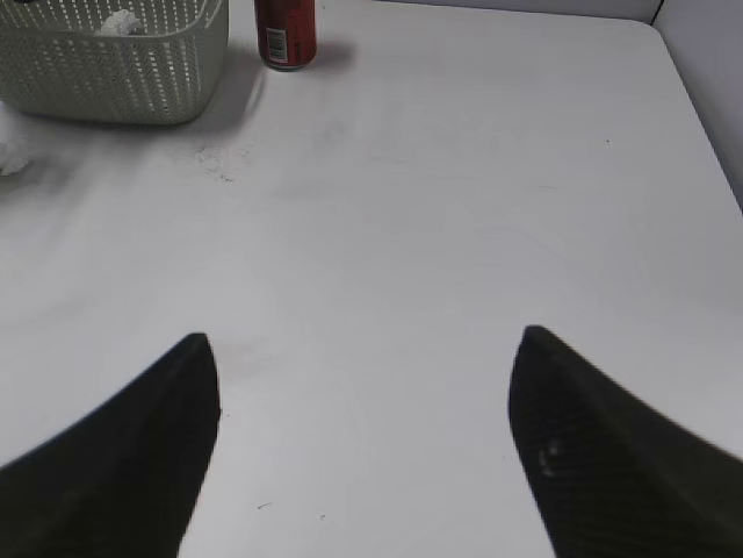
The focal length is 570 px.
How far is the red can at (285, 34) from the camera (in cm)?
52.0
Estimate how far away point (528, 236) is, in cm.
42.1
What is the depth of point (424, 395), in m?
0.34
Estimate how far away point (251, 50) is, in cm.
56.1
